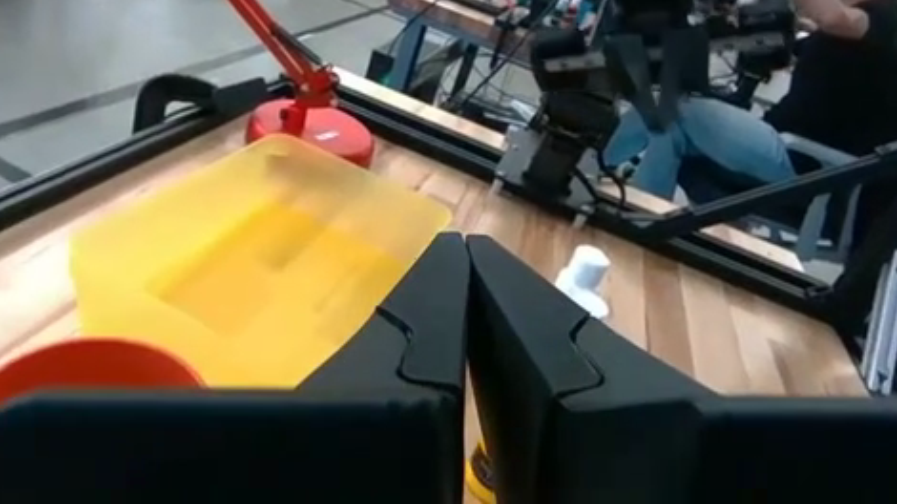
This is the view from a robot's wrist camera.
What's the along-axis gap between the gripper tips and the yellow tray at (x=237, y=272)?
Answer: Looking down the gripper's axis, the fingertips are behind the yellow tray at (x=237, y=272) by 13.3 in.
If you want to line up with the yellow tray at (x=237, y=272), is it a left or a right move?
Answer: To grasp the yellow tray at (x=237, y=272), the jaws have to slide left.
